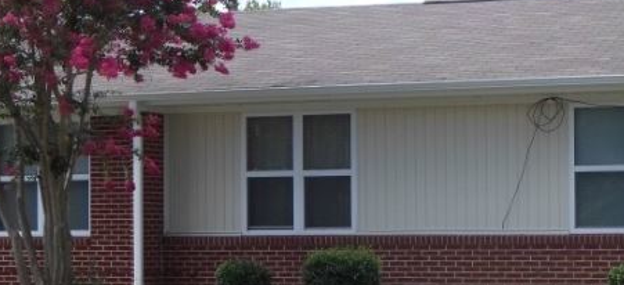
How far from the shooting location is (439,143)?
15.7 m

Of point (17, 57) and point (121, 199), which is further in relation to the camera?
point (121, 199)

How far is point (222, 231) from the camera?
16590mm

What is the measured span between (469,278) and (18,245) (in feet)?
16.0

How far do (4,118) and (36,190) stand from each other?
155 inches

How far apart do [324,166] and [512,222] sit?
224 cm

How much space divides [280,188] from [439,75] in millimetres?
2353

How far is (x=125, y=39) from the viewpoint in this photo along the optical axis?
12.5 meters

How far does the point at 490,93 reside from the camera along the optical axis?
1500 centimetres

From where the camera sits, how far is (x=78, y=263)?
16.7 m

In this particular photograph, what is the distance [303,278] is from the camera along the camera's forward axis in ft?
50.8

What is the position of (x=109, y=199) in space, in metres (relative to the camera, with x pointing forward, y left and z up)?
(16.53, 2.28, -0.65)

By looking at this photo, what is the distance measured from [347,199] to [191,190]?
1.88 m

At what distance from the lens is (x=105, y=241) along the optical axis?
16571mm

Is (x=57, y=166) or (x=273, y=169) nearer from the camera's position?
(x=57, y=166)

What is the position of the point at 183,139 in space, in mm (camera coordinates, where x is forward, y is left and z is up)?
(16718, 1474, 40)

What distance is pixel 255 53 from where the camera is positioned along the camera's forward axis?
17.9 metres

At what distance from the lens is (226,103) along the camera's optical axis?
629 inches

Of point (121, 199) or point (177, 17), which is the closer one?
point (177, 17)

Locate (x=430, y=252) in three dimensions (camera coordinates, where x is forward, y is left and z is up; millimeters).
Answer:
(15729, -1299, -1203)

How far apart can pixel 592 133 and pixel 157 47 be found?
510 cm
